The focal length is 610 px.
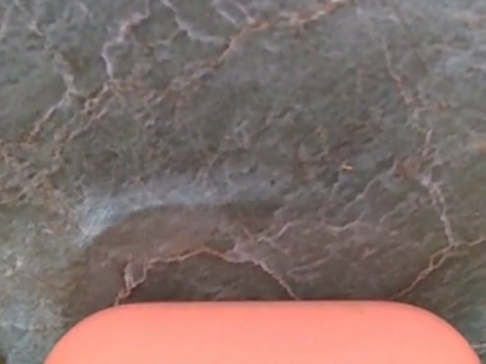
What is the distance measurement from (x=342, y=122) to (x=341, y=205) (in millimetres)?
12

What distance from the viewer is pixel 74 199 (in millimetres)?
80

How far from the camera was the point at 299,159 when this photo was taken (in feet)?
0.256

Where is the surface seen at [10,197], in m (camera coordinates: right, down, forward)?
(-0.030, 0.002, 0.080)

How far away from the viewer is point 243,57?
7.2 centimetres

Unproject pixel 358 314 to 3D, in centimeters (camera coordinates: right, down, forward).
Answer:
(1.5, 1.7, 7.9)

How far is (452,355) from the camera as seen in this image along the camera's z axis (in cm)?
7.7

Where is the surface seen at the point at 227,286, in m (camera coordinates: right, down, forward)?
(-0.002, 0.015, 0.087)

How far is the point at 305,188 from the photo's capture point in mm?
80

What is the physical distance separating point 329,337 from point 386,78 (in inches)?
1.27

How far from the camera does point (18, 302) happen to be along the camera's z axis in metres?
0.088

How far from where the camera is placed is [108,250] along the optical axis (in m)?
0.084

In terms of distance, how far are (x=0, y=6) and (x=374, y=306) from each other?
5.9cm

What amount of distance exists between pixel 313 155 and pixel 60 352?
0.040 m

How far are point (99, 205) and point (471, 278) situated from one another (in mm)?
53

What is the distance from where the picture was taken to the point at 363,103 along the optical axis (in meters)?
0.075

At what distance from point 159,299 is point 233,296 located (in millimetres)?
10

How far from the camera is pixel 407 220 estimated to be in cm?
8.2
